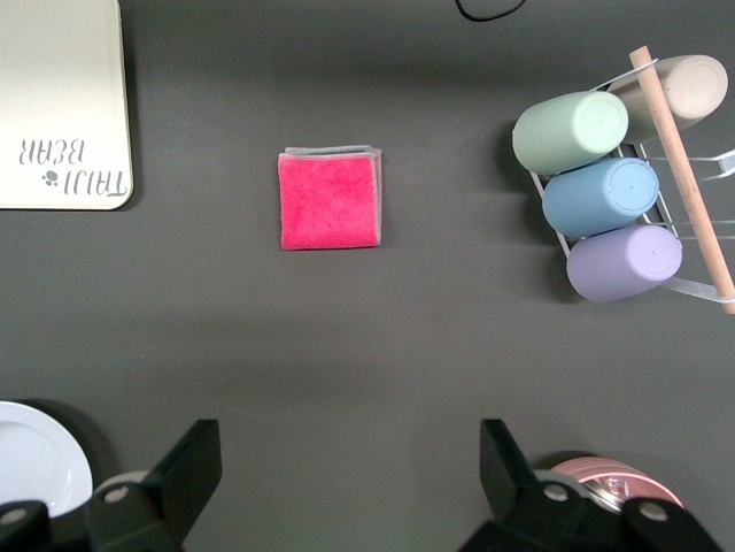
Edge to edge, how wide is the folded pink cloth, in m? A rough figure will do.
0.12
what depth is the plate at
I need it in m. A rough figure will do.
0.61
